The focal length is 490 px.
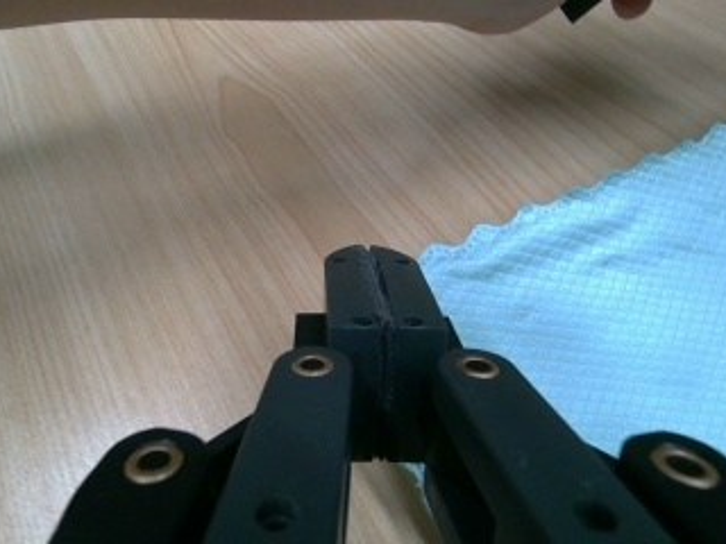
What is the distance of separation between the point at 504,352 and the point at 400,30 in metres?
0.15

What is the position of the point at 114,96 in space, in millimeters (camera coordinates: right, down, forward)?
(-99, -70, 188)

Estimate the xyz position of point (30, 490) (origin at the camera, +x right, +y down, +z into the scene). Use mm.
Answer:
(-79, 52, 111)

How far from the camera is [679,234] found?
163mm

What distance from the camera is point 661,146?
185 mm

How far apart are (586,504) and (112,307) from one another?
0.427 feet

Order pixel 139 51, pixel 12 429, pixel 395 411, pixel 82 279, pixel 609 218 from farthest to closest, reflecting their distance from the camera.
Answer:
pixel 139 51 → pixel 609 218 → pixel 82 279 → pixel 12 429 → pixel 395 411

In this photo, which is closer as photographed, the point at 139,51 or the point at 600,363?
the point at 600,363

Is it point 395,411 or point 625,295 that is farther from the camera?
point 625,295

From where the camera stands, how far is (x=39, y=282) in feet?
0.46

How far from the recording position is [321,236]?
0.16 m

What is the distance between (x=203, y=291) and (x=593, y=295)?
4.50 inches

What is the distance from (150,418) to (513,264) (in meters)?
0.11

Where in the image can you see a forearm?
(187, 7)

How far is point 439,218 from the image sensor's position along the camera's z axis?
0.16 meters

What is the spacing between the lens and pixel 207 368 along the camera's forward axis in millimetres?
130

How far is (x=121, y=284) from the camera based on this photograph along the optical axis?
0.14m

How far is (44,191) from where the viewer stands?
0.16 metres
